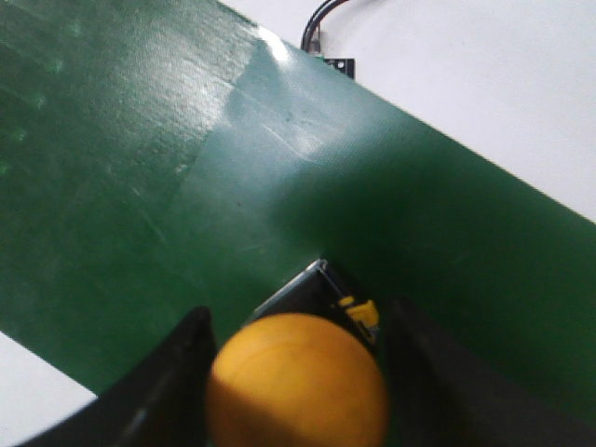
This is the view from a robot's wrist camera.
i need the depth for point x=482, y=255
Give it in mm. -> roughly 159 millimetres
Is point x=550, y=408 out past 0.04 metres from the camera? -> yes
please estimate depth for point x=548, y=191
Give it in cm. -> roughly 22.6 centimetres
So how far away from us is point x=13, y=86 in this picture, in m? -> roughly 0.172 metres
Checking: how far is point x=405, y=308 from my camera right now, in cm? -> roughly 10.6 centimetres
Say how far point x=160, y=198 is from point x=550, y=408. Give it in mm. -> roughly 137 millimetres
